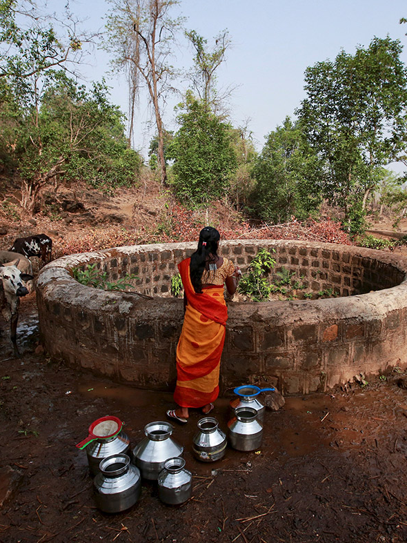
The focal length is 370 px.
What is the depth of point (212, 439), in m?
2.572
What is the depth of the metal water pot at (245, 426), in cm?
267.0
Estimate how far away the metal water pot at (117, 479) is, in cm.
216.0
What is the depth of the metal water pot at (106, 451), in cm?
238.5
